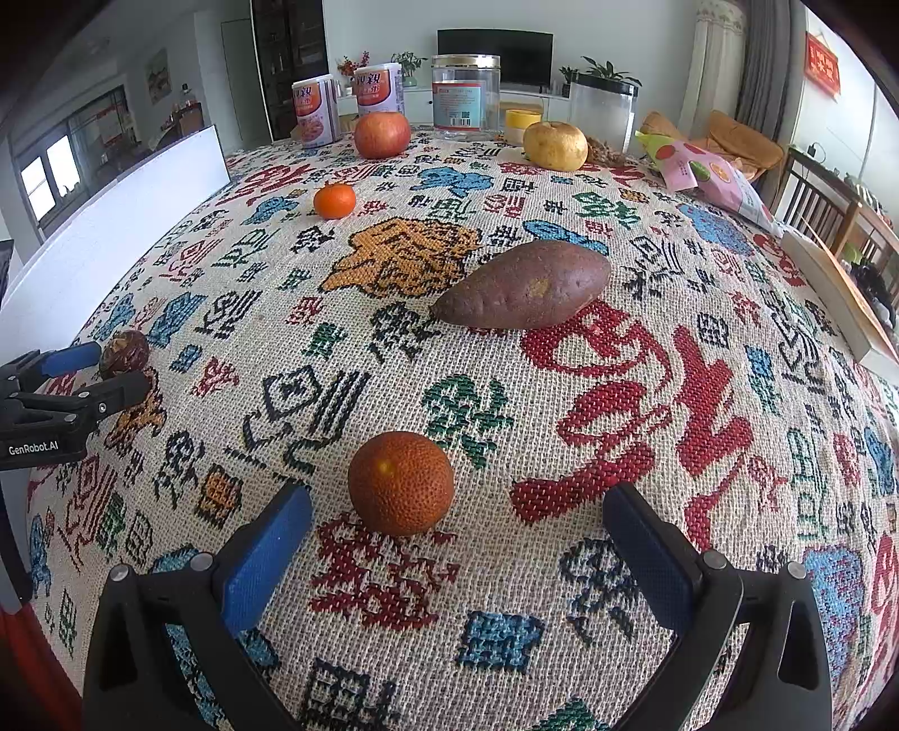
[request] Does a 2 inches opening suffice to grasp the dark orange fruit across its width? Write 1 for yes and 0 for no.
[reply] 1
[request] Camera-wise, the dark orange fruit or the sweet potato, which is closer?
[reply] the dark orange fruit
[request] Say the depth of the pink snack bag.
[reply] about 10.1 inches
